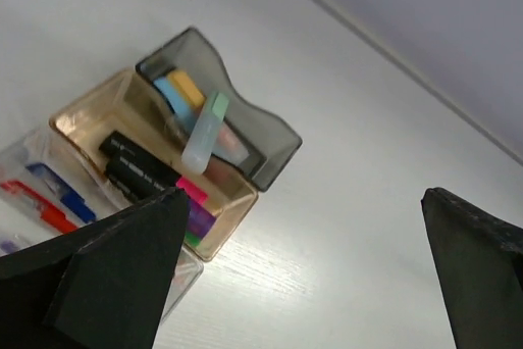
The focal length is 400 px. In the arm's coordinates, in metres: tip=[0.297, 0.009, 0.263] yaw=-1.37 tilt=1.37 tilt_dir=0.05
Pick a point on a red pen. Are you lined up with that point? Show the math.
Red pen: at (50, 214)
Going straight down, the gripper lands at: (133, 274)
Offset right in the image ≈ -0.072 m
Offset up in the image ≈ 0.038 m
Image right, in the arm's axes = (cos(yaw), sin(yaw)) = (cos(-1.37), sin(-1.37)) = (0.199, -0.980)
Image up, in the arm's axes = (-sin(yaw), cos(yaw)) = (0.980, 0.199)
Move = offset right × image right + offset up × image up = -0.072 × (0.199, -0.980) + 0.038 × (0.980, 0.199) = (0.023, 0.078) m
Target = tip + move = (0.297, 0.009) + (0.023, 0.078) = (0.320, 0.087) m
Distance to move = √(0.023² + 0.078²) = 0.081 m
Lined up (within 0.02 m)? 0.081 ≥ 0.02, so no
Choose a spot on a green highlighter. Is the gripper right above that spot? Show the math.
Green highlighter: at (200, 145)
Going straight down, the gripper lands at: (133, 274)
Offset right in the image ≈ 0.022 m
Offset up in the image ≈ 0.103 m
Image right, in the arm's axes = (cos(yaw), sin(yaw)) = (cos(-1.37), sin(-1.37)) = (0.199, -0.980)
Image up, in the arm's axes = (-sin(yaw), cos(yaw)) = (0.980, 0.199)
Move = offset right × image right + offset up × image up = 0.022 × (0.199, -0.980) + 0.103 × (0.980, 0.199) = (0.105, -0.001) m
Target = tip + move = (0.297, 0.009) + (0.105, -0.001) = (0.402, 0.008) m
Distance to move = √(0.105² + (-0.001)²) = 0.105 m
Lined up (within 0.02 m)? 0.105 ≥ 0.02, so no
